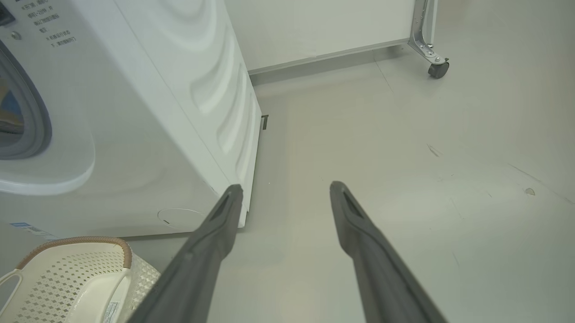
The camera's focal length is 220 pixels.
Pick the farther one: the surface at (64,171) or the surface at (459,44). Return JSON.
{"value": "surface at (459,44)"}
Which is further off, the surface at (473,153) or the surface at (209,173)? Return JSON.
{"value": "surface at (473,153)"}
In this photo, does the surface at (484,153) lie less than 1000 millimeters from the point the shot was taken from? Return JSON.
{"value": true}
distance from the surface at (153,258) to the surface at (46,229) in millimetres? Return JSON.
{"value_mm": 282}
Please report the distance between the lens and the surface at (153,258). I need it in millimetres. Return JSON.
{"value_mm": 507}
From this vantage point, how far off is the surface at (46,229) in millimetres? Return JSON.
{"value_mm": 509}
